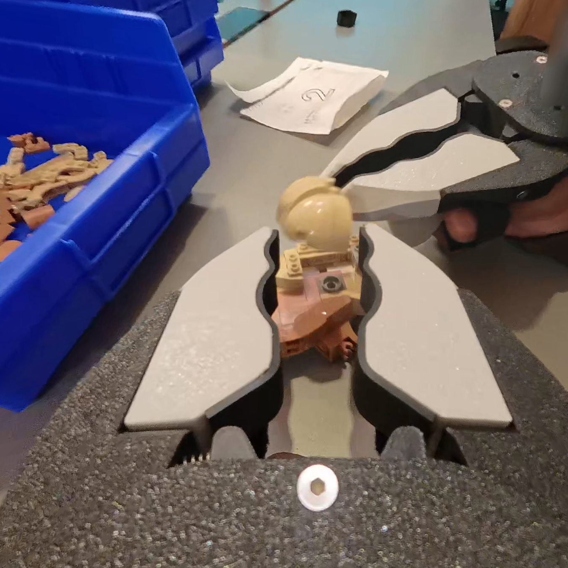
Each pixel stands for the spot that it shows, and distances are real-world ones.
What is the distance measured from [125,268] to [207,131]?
0.219m

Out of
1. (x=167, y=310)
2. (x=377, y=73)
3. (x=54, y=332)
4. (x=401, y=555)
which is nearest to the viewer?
(x=401, y=555)

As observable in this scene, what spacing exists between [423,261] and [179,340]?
71 mm

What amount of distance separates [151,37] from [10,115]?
15.8cm

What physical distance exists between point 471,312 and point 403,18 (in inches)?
43.26

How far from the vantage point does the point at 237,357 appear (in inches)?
3.06

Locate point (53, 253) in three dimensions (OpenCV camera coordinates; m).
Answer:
(-0.101, -0.015, 0.164)

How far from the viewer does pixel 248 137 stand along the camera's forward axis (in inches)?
14.06

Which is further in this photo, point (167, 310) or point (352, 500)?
point (167, 310)

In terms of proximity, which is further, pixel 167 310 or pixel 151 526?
pixel 167 310

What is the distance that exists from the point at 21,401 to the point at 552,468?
19.6 centimetres

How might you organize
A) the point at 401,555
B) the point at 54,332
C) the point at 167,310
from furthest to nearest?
1. the point at 54,332
2. the point at 167,310
3. the point at 401,555

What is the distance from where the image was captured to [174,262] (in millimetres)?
257

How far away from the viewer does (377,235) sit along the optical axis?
0.372 ft

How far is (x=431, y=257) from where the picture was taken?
0.820 feet

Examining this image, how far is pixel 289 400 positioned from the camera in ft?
0.637

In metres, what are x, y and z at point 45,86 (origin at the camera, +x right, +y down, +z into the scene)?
(-0.177, -0.149, 0.265)

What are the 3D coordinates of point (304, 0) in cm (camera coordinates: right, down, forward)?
(6.3, -86.2, 96.3)

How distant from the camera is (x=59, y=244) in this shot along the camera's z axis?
0.547ft

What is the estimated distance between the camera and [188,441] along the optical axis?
6.7 cm

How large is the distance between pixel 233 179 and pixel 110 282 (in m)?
0.154

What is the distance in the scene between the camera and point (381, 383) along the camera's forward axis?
69 millimetres
